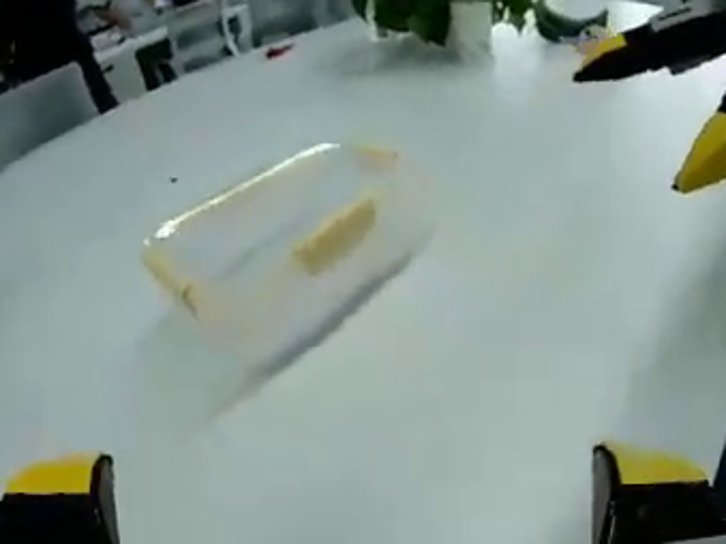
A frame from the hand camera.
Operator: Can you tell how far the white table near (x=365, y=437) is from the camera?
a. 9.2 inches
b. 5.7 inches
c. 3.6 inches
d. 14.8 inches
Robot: a
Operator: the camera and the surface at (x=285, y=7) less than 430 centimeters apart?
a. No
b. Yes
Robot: b
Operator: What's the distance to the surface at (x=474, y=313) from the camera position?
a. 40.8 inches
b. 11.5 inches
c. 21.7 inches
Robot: b
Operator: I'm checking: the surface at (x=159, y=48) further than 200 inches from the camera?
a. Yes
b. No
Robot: b
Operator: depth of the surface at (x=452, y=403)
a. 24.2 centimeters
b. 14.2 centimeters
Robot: a
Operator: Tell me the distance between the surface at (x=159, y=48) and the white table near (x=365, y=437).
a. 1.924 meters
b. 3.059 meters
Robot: b
